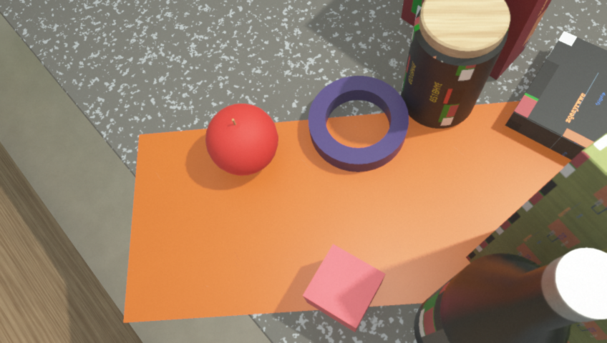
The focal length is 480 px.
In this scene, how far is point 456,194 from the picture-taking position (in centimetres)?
53.8

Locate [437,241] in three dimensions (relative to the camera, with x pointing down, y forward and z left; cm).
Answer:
(7.6, 52.0, -14.5)

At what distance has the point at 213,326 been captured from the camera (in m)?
1.108

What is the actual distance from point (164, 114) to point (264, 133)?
16.7 centimetres

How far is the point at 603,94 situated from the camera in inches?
20.97

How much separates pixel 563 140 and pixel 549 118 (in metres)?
0.028

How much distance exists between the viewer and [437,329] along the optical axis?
366mm

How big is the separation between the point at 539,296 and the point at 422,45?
0.948 feet

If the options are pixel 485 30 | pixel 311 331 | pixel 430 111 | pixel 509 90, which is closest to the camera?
pixel 485 30

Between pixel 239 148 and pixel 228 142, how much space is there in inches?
0.51

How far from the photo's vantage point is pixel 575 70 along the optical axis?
54.7 cm

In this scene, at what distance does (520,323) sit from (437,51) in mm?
269

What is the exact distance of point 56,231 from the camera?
3.869 feet

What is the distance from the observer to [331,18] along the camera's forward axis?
644 millimetres

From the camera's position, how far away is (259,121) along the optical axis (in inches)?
20.33

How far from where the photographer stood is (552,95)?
53.8cm

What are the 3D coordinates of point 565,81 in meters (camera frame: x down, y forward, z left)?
(-0.101, 0.542, -0.296)

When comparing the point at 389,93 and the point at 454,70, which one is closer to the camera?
the point at 454,70

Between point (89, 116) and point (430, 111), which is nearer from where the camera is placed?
point (430, 111)

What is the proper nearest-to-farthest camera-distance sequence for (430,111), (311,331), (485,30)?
(485,30), (311,331), (430,111)

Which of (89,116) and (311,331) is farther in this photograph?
(89,116)

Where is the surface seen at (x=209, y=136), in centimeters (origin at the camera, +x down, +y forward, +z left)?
(-3.8, 52.1, 10.2)

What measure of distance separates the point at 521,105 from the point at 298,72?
267 millimetres
